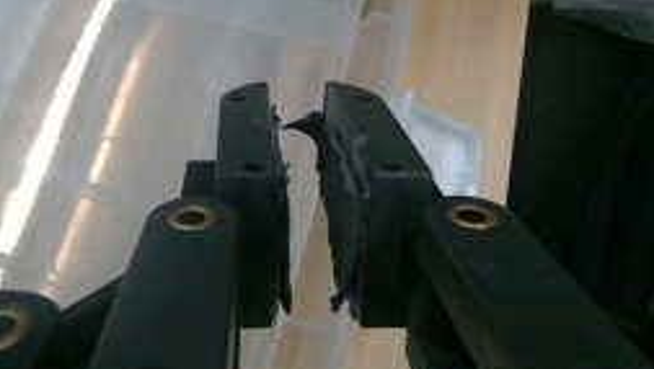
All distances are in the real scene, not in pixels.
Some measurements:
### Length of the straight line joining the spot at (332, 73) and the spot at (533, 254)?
10.4 inches.

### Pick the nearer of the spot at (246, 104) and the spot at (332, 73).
The spot at (246, 104).

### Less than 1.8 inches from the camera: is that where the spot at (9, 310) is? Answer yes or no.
No.

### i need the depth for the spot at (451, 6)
13.7 inches.

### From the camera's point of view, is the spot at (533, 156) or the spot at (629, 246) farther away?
The spot at (533, 156).

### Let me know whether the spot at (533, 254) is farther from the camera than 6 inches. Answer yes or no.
No.

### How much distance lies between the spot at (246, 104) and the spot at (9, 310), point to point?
2.5 inches.

